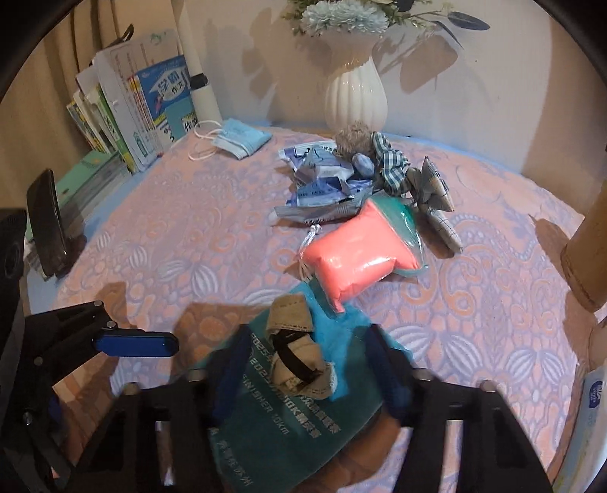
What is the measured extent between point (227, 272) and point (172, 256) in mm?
68

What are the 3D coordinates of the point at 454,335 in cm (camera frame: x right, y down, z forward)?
(9.8, 4.4, 12.8)

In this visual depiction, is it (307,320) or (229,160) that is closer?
(307,320)

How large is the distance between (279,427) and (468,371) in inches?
4.69

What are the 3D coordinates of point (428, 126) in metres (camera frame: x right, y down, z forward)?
(0.204, -0.238, 0.298)

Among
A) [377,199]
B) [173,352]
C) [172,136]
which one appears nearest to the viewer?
[173,352]

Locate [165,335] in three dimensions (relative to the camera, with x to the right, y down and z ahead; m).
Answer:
(-0.088, 0.042, 0.124)

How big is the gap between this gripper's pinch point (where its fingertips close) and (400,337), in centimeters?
5.8

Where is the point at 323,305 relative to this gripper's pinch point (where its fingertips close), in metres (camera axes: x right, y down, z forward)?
(0.010, -0.014, 0.011)

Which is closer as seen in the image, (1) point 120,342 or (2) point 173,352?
(1) point 120,342

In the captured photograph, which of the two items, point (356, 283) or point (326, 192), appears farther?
point (326, 192)

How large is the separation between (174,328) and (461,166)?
1.191 feet

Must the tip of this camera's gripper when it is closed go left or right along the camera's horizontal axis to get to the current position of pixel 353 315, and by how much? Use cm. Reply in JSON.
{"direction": "right", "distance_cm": 2.6}

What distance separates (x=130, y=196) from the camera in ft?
0.882

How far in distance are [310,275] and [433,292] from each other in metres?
0.090

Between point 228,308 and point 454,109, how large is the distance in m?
0.416

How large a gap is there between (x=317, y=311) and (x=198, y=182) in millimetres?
233

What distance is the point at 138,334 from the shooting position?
11.4 cm

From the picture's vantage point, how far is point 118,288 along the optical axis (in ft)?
0.583

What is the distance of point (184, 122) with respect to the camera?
1.293ft

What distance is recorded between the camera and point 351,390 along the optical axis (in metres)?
0.108

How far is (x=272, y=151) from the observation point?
0.945 ft

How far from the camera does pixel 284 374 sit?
103mm

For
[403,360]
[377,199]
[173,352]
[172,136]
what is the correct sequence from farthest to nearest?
[172,136], [377,199], [173,352], [403,360]

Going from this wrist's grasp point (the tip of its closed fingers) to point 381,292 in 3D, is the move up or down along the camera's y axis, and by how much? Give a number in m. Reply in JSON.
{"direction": "up", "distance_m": 0.020}

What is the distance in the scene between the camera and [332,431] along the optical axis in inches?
3.75

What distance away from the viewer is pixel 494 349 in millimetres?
115
